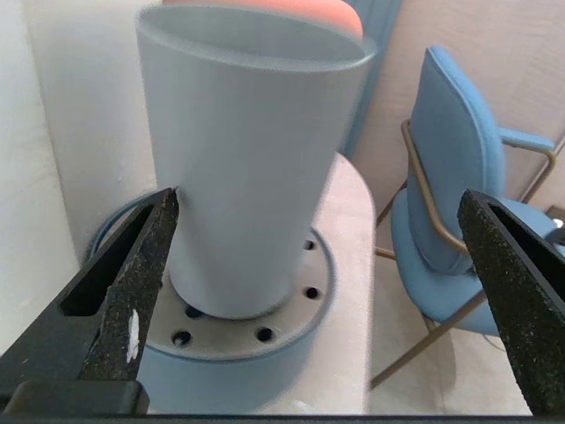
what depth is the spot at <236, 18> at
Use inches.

It's about 6.2 inches away.

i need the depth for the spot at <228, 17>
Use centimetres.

I'd say 15.5 centimetres.

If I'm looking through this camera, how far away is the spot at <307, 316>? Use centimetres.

Close to 18.5 centimetres.

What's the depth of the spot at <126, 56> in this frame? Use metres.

0.183 metres or so.

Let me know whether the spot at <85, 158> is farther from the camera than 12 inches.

no

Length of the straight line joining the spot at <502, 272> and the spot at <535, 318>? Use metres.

Best guess: 0.017 metres.

